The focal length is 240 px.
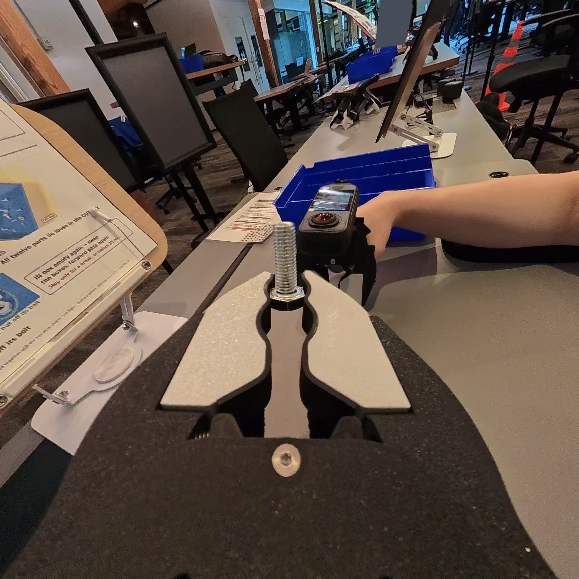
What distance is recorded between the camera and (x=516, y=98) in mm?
1675

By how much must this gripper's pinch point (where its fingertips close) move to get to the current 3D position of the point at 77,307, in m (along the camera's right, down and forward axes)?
(-0.243, 0.028, 0.136)

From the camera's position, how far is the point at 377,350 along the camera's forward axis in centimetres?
8.0

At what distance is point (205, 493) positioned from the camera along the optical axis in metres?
0.044

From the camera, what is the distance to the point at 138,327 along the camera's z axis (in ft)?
1.510

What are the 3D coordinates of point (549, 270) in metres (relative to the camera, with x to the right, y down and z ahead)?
(0.356, -0.026, 0.333)

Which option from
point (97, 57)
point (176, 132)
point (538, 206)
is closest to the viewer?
point (538, 206)

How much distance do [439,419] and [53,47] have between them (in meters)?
5.899

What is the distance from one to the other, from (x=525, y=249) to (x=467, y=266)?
7.2 centimetres

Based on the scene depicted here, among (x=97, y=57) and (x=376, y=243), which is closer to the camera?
(x=376, y=243)

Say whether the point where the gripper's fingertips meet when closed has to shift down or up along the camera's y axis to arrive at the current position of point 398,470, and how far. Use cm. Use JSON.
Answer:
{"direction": "down", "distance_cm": 4.4}

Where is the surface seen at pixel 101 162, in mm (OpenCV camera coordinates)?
(-658, -444, 851)

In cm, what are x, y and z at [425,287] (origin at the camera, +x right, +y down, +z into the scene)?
(20.6, -0.3, 36.6)

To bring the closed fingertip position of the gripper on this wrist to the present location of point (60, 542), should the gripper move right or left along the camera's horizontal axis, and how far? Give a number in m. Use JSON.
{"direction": "left", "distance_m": 0.038}

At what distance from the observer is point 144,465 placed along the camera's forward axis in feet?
0.157

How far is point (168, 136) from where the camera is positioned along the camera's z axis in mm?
781

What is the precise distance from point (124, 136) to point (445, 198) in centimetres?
382.3

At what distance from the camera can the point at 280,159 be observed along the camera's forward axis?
1403mm

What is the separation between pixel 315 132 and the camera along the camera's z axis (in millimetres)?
1427

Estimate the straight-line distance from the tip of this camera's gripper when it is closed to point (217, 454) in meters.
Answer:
0.104

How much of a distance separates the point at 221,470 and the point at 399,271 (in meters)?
0.411

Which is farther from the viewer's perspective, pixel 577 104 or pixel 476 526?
pixel 577 104

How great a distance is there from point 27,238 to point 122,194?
12.9 centimetres

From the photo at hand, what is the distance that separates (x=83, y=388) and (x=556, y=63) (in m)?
2.767

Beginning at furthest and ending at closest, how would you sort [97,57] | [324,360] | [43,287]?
[97,57] → [43,287] → [324,360]

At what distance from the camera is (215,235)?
683mm
